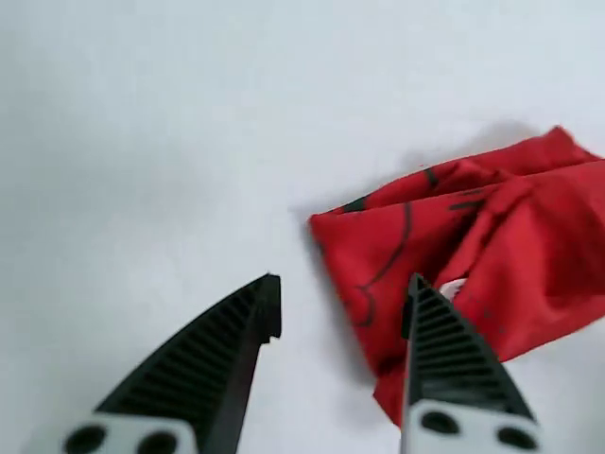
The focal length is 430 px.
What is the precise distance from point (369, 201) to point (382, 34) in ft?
0.297

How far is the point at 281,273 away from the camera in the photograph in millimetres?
254

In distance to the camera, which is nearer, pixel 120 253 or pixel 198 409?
pixel 198 409

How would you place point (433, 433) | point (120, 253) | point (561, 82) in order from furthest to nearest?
point (120, 253) → point (561, 82) → point (433, 433)

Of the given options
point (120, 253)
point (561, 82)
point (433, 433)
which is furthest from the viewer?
point (120, 253)

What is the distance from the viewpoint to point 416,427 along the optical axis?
0.074 m

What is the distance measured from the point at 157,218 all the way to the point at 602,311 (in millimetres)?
250

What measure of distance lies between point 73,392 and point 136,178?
5.76 inches

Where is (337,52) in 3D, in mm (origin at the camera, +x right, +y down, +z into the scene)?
(19, -97, 236)

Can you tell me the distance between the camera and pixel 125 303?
265 millimetres

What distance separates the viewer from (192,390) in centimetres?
8.7

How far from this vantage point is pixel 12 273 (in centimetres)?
27.0

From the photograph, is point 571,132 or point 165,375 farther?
point 571,132

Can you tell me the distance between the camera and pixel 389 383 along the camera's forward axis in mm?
234

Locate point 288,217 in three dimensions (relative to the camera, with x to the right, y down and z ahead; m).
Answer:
(-0.008, -0.007, 0.249)

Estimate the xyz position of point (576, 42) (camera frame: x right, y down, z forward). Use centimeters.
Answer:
(14.4, -9.8, 22.4)

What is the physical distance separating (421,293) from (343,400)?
169mm

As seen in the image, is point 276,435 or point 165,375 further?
point 276,435

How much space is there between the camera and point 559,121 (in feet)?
0.755

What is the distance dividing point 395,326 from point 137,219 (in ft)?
0.537

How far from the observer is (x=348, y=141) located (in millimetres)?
241

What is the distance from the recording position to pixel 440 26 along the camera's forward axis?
229 millimetres

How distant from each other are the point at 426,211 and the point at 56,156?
8.60 inches
